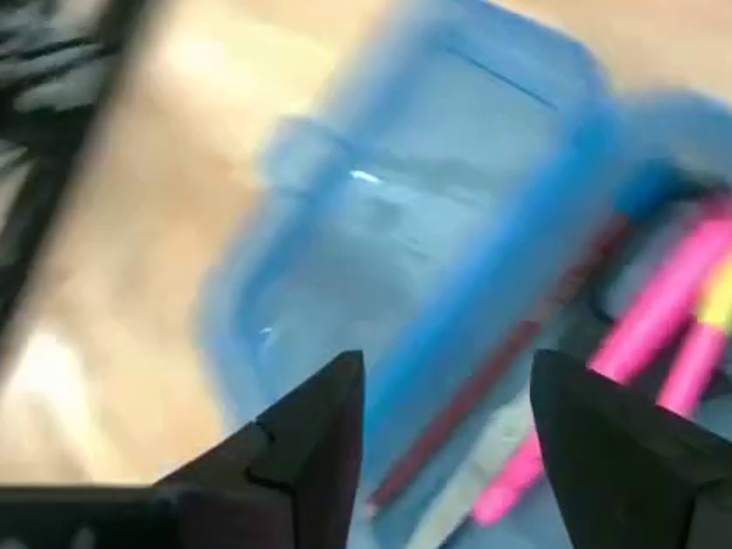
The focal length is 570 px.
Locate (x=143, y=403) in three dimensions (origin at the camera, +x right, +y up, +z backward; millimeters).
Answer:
(-145, -84, -376)

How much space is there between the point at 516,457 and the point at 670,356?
0.07 m

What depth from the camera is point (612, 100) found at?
213 mm

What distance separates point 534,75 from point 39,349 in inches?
17.91

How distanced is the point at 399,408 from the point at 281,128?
0.19m

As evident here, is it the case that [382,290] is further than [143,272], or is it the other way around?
[143,272]

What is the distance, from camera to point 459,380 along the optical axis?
0.748 ft

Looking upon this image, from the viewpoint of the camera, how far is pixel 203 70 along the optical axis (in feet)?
1.34

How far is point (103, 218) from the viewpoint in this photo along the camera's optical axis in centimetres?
45.9

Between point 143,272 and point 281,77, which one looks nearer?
point 281,77

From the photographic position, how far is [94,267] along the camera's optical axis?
0.45 m

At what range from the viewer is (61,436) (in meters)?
0.44

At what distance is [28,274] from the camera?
1.708 feet

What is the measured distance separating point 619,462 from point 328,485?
37mm

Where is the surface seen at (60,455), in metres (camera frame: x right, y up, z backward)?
(-0.230, -0.137, -0.435)

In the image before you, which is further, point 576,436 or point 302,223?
point 302,223

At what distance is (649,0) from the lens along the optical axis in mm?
212

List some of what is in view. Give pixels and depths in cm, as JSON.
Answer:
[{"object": "thin red stick", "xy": [471, 398], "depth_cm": 22.1}]
